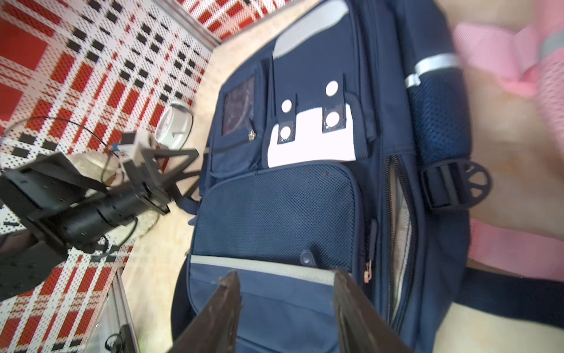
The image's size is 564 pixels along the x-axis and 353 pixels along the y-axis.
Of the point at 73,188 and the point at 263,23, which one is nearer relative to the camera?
the point at 73,188

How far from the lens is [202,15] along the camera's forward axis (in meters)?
0.607

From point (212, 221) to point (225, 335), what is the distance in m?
0.210

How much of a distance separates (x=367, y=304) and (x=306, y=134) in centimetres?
16.9

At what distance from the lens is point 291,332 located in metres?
0.158

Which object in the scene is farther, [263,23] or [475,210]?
[263,23]

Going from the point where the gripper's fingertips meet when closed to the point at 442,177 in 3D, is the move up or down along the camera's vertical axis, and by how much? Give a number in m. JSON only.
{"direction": "up", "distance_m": 0.049}

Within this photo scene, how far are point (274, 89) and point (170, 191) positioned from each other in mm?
232

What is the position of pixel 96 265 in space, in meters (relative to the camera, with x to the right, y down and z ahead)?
(-0.541, 0.243, 0.576)

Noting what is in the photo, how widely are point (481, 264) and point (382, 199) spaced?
2.96 inches

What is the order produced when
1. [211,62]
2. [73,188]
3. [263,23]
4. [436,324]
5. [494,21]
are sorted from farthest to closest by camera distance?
[211,62] → [263,23] → [73,188] → [494,21] → [436,324]

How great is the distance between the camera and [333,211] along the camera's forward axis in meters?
0.166

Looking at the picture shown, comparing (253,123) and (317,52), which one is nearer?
(317,52)

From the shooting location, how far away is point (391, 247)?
14.1cm

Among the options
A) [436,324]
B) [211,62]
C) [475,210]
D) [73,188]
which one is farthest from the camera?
[211,62]

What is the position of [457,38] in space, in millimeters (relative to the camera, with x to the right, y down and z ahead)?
(165, -120, 185)

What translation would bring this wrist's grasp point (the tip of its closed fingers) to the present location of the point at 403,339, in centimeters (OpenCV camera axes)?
(7.7, 4.6, 3.0)

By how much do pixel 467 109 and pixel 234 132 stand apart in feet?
0.894

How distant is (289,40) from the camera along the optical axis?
282 millimetres

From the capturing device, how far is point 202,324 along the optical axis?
6.8cm

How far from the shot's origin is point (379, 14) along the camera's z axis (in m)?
0.200

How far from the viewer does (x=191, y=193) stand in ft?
1.273

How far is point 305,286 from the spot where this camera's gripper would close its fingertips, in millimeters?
73

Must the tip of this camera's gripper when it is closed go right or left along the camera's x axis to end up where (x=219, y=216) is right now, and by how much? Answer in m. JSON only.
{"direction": "left", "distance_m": 0.085}

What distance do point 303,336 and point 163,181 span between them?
0.290 metres

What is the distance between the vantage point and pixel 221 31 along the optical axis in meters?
0.630

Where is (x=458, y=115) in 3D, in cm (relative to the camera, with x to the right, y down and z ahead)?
(12.7, -4.0, 14.2)
